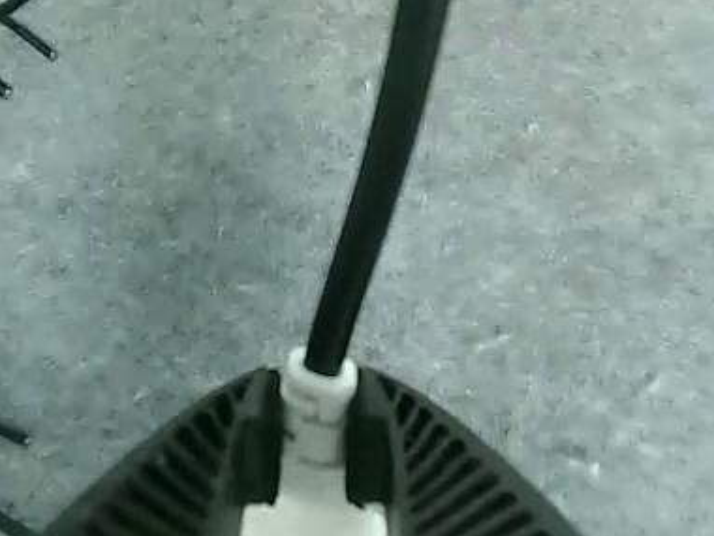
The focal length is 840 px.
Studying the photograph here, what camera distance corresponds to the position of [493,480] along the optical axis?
0.339ft

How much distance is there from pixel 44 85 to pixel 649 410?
0.252 meters

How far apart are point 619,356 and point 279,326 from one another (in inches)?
4.34

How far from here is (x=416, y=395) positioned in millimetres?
122

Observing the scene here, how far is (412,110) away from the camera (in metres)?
0.103

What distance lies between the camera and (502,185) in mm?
293

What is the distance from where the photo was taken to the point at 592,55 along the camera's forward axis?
0.308m

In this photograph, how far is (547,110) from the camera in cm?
30.2

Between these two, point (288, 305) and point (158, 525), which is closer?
point (158, 525)

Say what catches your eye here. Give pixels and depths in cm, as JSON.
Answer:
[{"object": "white two-prong plug", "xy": [314, 523], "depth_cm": 13.3}]

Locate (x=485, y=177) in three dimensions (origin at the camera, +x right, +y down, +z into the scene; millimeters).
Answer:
(45, -32, 295)

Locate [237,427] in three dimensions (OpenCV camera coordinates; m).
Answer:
(-0.016, 0.021, 0.114)

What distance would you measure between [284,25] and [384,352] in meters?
0.139

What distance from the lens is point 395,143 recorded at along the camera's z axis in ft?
0.345

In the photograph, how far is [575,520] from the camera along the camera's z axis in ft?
0.820

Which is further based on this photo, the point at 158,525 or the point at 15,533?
the point at 15,533

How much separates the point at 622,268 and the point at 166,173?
165 mm

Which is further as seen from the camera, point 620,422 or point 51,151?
point 51,151
